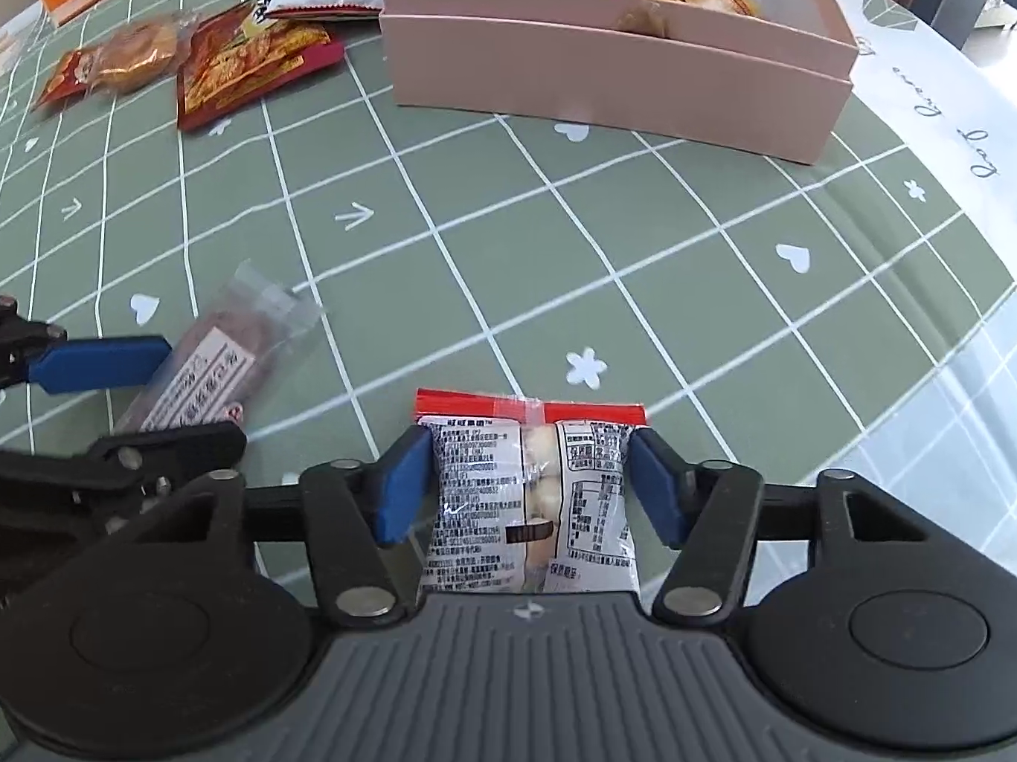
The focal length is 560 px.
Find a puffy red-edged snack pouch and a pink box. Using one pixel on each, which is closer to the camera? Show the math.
Puffy red-edged snack pouch: at (531, 475), depth ≈ 12.9 cm
Pink box: at (767, 85), depth ≈ 19.6 cm
Compare the depths: 12.9 < 19.6
Closer: puffy red-edged snack pouch
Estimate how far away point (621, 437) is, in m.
0.134
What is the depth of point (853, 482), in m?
0.080
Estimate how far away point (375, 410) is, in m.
0.171
